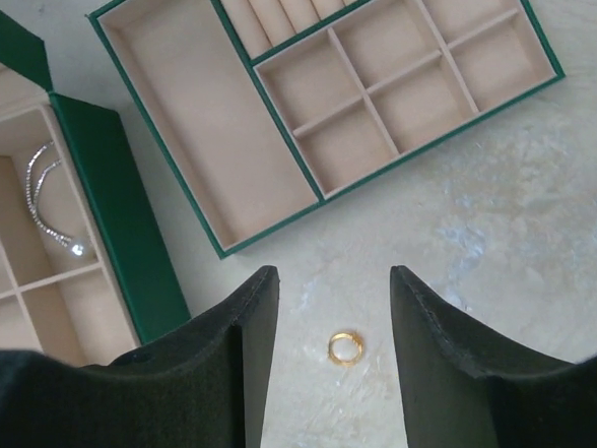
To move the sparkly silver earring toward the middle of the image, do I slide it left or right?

right

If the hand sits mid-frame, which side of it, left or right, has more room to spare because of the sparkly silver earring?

right

